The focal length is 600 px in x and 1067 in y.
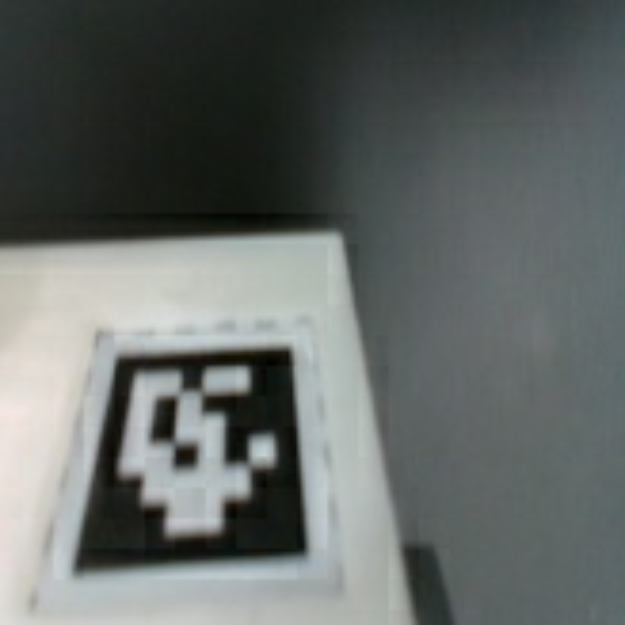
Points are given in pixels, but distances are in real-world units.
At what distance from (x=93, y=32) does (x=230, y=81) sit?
0.071 ft

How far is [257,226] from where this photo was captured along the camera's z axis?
0.333ft

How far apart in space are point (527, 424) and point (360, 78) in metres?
0.051

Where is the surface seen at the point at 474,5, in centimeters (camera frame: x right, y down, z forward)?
(2.5, -2.7, 9.5)

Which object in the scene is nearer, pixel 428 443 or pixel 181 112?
pixel 181 112

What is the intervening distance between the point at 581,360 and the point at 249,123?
0.065 m

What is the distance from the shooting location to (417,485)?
0.388 feet

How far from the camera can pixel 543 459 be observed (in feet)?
0.391

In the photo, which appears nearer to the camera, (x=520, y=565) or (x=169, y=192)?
(x=169, y=192)

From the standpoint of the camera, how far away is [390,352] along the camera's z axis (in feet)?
0.361

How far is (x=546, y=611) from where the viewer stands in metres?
0.130

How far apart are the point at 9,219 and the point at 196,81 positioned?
0.111 ft

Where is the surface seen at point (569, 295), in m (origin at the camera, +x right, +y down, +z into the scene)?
(0.045, -0.002, 0.110)

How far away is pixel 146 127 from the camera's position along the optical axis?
0.095 metres

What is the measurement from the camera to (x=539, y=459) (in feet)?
0.391

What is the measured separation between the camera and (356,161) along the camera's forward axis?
0.328ft

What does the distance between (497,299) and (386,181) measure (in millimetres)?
24

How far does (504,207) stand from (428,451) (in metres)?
0.030

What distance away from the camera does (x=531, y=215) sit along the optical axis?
10.5cm

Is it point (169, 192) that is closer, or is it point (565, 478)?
point (169, 192)

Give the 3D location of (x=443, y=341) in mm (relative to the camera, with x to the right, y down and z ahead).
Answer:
(24, 3, 110)
